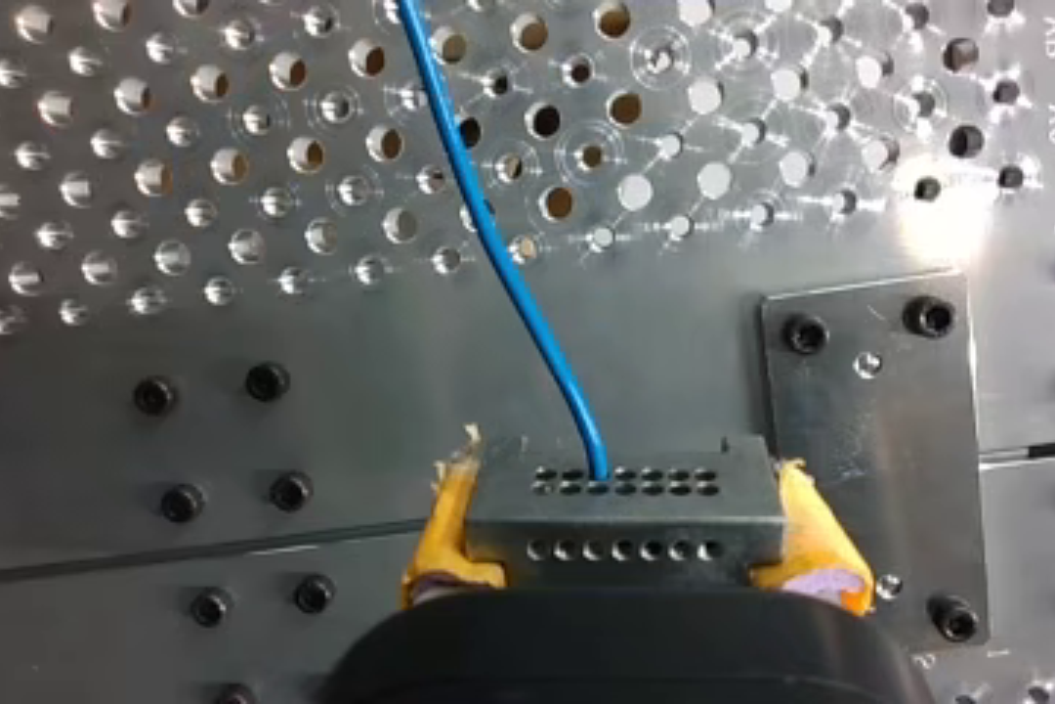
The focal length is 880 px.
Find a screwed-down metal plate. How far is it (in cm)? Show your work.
Location: (871, 397)
Opposite edges: (860, 286), (904, 641)
Size in pixels = √((904 - 860)² + (641 - 286)²) = 358 px
True size ≈ 9.6 cm
Distance = focal length × true size / size in pixels = 880 × 9.6 / 358 = 23.6 cm
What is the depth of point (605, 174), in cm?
21.9
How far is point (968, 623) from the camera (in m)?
0.234
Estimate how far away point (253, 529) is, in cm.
24.3
